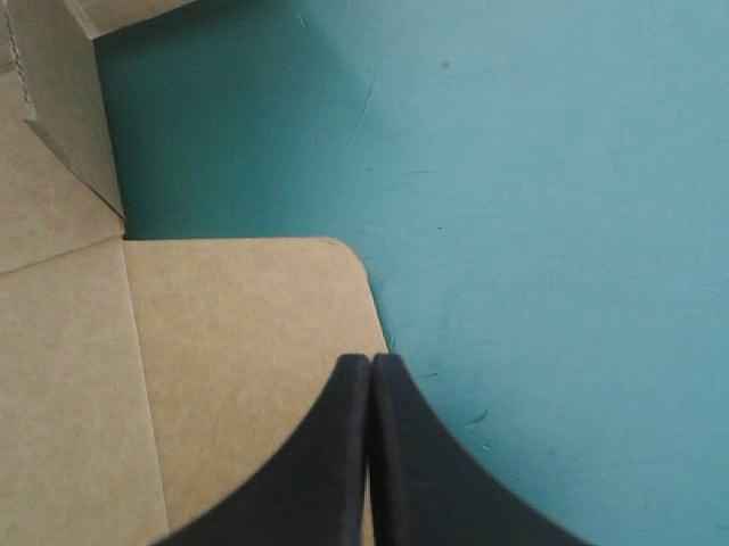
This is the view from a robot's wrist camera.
> From where this photo was taken, how far away is pixel (533, 212)? Roughly is fine.
235 mm
> Has pixel (244, 139) got more than 340 mm of space between it and the camera? Return a boolean.
false
> Find the depth of pixel (142, 148). Roughly is fine.
270 mm
> Estimate how far pixel (374, 137) lies from pixel (554, 67) in the physical scene. Roughly is fine.
86 mm
> Can you estimate how far pixel (606, 164) is from pixel (533, 212)? Roughly is fine.
37 mm
> Say the depth of pixel (374, 137). Roughly is fine.
256 mm
> Pixel (579, 106) — depth? Roughly is fine.
246 mm
